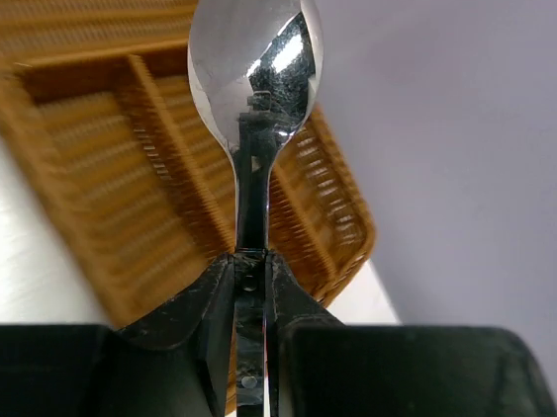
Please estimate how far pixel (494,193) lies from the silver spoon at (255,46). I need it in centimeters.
roughly 44.4 cm
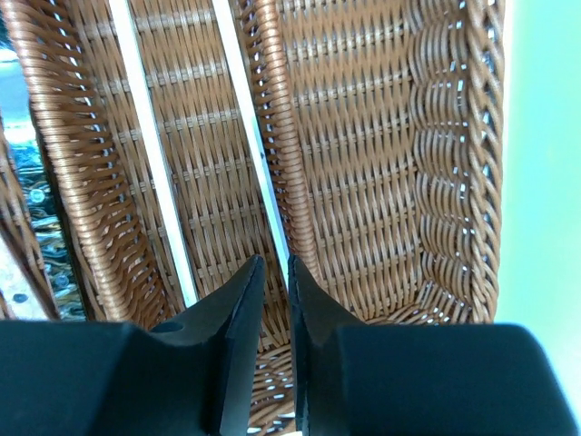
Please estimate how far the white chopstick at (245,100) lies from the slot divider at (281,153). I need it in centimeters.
roughly 4.9 cm
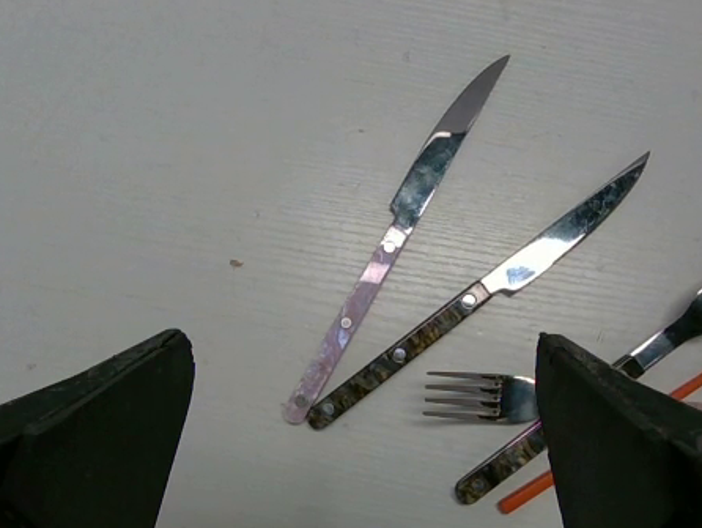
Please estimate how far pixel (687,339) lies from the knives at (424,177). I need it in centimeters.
roughly 16.3 cm
